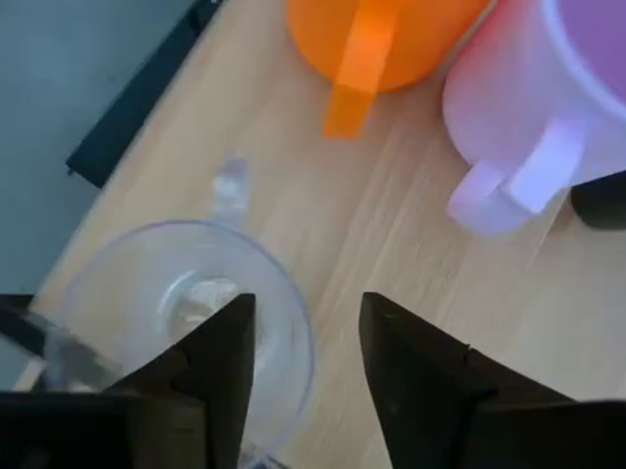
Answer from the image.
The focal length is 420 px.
Measured along the approach axis, the fingertips are short of the handle at [371, 34] by 6.6 centimetres.
Aligning the claw with the handle at [371, 34] in the gripper's frame takes 2.4 centimetres to the right and 7.2 centimetres up.
